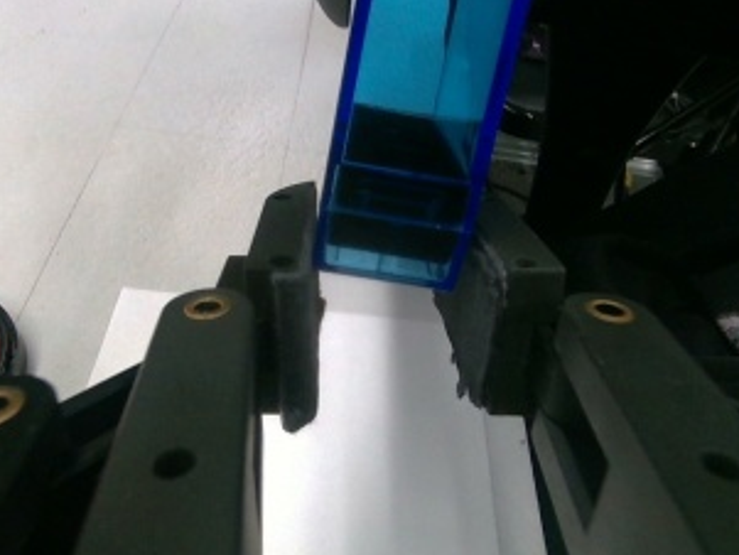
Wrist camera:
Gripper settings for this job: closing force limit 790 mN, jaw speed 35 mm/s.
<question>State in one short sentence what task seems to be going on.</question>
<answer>The gripper seems to be grasping or placing a translucent blue object.</answer>
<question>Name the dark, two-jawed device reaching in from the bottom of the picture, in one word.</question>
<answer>Gripper</answer>
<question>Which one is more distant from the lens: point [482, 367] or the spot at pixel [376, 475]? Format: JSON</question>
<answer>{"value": "spot at pixel [376, 475]"}</answer>
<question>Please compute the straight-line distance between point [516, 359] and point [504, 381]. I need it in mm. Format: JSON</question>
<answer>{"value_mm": 5}</answer>
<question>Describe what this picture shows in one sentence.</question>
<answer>A dark robotic gripper has a translucent blue rectangular object between its jaws, above a white surface, with a pale floor on the left and dark clutter on the right.</answer>
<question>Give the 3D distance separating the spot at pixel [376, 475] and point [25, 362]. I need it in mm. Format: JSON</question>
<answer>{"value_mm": 134}</answer>
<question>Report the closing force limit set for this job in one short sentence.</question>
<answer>The closing force limit is 790 mN.</answer>
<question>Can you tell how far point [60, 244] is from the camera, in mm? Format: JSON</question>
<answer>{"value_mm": 223}</answer>
